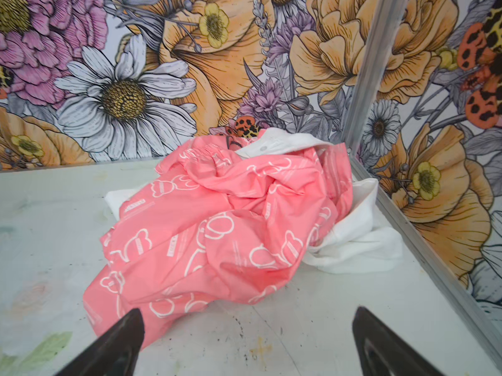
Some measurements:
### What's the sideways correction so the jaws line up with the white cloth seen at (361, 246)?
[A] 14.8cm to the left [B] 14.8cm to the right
[B]

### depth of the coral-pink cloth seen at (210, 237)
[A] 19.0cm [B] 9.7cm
[A]

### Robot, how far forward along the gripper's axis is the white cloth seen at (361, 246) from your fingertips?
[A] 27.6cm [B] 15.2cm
[B]

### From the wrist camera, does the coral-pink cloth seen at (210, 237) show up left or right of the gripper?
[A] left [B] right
[A]

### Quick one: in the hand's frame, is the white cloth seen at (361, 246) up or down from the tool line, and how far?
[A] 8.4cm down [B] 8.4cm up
[A]

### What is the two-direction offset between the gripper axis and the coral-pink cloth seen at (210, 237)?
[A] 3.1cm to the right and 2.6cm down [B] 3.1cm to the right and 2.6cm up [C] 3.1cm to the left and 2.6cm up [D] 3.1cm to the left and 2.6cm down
[D]

